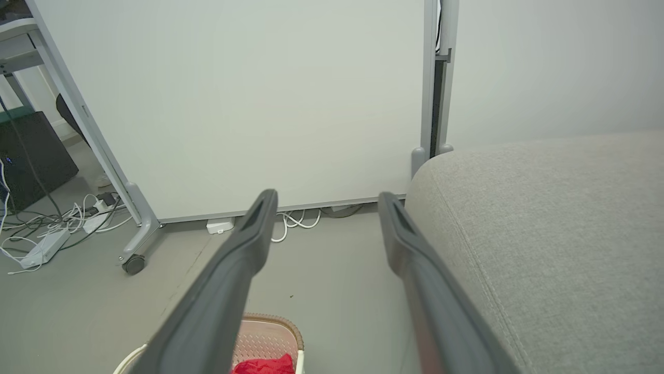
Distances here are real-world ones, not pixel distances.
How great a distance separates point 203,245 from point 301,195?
392 millimetres

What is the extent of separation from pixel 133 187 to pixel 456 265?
988 mm

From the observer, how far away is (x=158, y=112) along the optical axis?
716mm

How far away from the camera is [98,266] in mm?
863

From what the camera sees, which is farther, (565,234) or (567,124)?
(567,124)

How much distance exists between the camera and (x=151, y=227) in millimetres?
899

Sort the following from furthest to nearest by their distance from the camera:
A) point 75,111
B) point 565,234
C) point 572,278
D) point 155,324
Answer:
point 75,111 > point 155,324 > point 565,234 > point 572,278

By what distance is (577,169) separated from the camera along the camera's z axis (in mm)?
333

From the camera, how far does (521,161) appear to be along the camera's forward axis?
1.256 ft

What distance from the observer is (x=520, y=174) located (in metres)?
0.352

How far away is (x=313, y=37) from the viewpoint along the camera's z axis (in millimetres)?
612

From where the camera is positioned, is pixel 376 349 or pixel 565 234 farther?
pixel 376 349

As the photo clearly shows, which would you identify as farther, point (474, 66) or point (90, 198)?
point (90, 198)

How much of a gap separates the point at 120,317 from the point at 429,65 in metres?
1.068

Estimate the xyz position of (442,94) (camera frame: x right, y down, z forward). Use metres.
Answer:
(0.302, -0.245, 0.677)

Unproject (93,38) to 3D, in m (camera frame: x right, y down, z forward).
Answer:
(-0.612, -0.380, 0.616)

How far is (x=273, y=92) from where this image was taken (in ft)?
2.237

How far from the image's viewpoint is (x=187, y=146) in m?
0.770

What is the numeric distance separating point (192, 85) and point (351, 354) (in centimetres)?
76.4

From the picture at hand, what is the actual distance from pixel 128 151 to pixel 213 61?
16.76 inches

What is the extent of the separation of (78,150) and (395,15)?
2.918m

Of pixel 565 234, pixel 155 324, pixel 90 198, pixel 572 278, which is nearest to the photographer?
pixel 572 278

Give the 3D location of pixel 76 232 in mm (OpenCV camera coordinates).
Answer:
(-1135, 211, 1082)
